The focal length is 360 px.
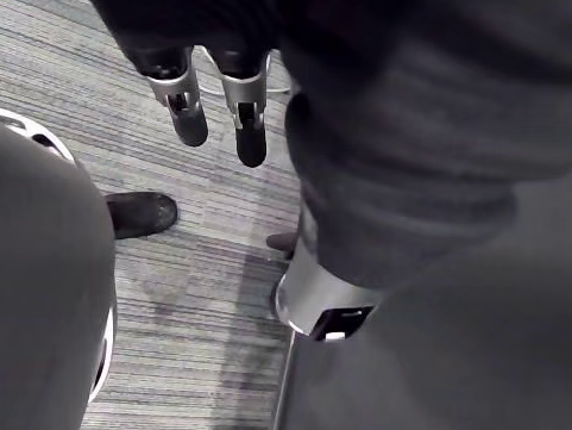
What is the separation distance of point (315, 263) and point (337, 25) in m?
0.061

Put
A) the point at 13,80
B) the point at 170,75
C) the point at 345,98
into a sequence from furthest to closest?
1. the point at 13,80
2. the point at 170,75
3. the point at 345,98

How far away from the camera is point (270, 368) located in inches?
25.75

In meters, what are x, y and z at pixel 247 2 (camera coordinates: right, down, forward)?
(-0.008, -0.046, 0.078)

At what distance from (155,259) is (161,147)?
0.180 m

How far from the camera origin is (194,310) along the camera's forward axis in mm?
601

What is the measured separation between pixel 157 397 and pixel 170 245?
24.1 cm

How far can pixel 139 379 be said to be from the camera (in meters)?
0.572

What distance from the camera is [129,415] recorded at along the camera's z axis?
568 millimetres

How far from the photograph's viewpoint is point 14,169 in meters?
0.148

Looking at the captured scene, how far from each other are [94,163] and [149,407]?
1.286 ft

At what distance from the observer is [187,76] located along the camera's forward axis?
0.142 meters

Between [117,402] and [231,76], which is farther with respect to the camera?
[117,402]

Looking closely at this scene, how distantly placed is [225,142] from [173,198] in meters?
0.130

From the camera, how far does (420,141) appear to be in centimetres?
6.1

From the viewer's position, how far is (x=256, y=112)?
0.569 feet

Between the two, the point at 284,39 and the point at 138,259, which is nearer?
the point at 284,39

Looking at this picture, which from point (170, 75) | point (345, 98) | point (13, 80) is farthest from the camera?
point (13, 80)

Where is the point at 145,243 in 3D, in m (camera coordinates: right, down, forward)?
(-0.223, 0.046, 0.573)

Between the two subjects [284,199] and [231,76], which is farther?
[284,199]

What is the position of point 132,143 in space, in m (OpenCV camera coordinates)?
(-0.242, -0.112, 0.566)

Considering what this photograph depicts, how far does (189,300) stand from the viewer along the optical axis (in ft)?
1.963

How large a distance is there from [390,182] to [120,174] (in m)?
0.568
